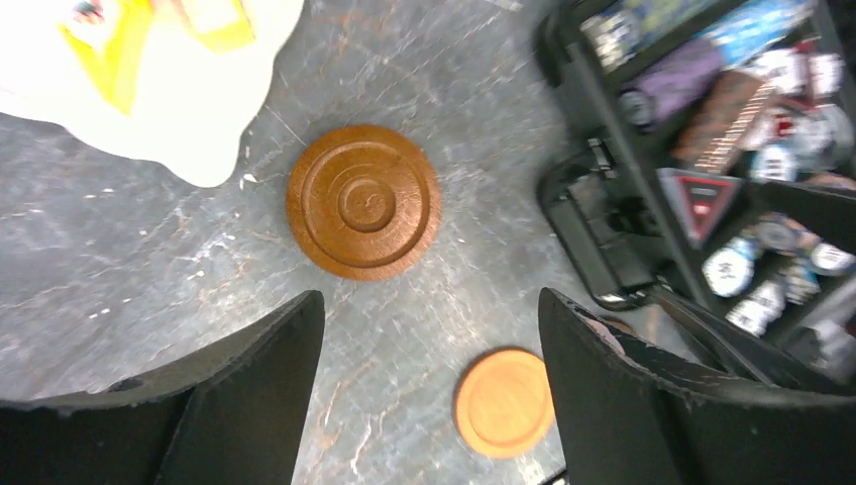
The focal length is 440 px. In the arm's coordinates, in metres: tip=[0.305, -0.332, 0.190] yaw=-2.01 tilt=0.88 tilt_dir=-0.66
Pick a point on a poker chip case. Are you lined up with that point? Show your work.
Poker chip case: pixel (634, 252)
Going straight down, the gripper lands at: (370, 262)
Offset right in the picture ≈ 0.223 m
Offset up in the picture ≈ 0.003 m
Picture right, in the arm's axes = (cos(yaw), sin(yaw)) = (cos(-2.01), sin(-2.01)) = (-0.425, -0.905)
Picture up, in the arm's axes = (-sin(yaw), cos(yaw)) = (0.905, -0.425)
Move = offset right × picture right + offset up × picture up = 0.223 × (-0.425, -0.905) + 0.003 × (0.905, -0.425) = (-0.092, -0.203) m
Target = tip + move = (0.305, -0.332) + (-0.092, -0.203) = (0.213, -0.535) m
Length of the move = √((-0.092)² + (-0.203)²) = 0.223 m
Lined up (within 0.02 m)? 0.223 ≥ 0.02, so no
